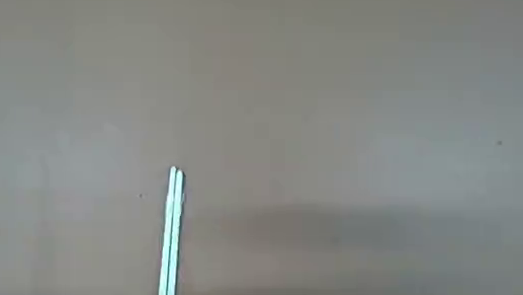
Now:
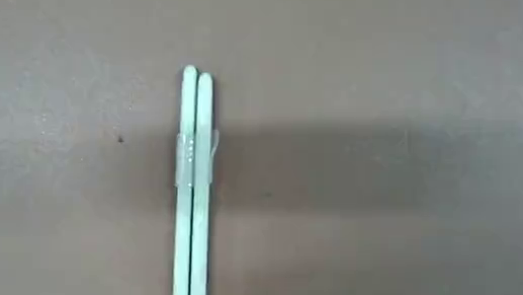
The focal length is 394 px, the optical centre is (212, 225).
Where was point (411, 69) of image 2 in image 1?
[269, 174]
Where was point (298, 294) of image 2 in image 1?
[219, 274]
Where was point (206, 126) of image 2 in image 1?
[179, 194]
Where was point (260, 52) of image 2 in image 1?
[203, 164]
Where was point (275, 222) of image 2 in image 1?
[209, 239]
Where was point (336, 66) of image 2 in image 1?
[236, 171]
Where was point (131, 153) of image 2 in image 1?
[144, 205]
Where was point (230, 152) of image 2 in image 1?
[189, 206]
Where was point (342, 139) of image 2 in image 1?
[239, 202]
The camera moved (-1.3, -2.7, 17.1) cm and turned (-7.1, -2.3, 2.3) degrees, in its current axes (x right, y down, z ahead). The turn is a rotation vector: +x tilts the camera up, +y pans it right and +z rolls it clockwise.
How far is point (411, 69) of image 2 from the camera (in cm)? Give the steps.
In image 1: (269, 174)
Lens distortion: small
With the camera's turn undone = (269, 174) rotated by (7.1, 2.3, -2.3) degrees = (284, 120)
Disparity in x = 284 - 411 = -127 px
Pixels from centre = 284 - 212 = 72 px
Depth = (focal length × move right - pixels from centre × move ahead) / disparity = (394 × (-1.3) - 72 × 17.1) / (-127) = (-512.2 - 1231.2) / (-127) = -1743.4 / (-127) = 13.7 cm
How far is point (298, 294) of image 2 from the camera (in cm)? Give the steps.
In image 1: (219, 274)
Lens distortion: small
With the camera's turn undone = (219, 274) rotated by (7.1, 2.3, -2.3) degrees = (236, 224)
Disparity in y = 224 - 294 = -70 px
Pixels from centre = 224 - 225 = -1 px
Depth = (focal length × move down - pixels from centre × move ahead) / disparity = (394 × (-2.7) - (-1) × 17.1) / (-70) = (-1063.8 - (-17.1)) / (-70) = -1046.7 / (-70) = 15.0 cm
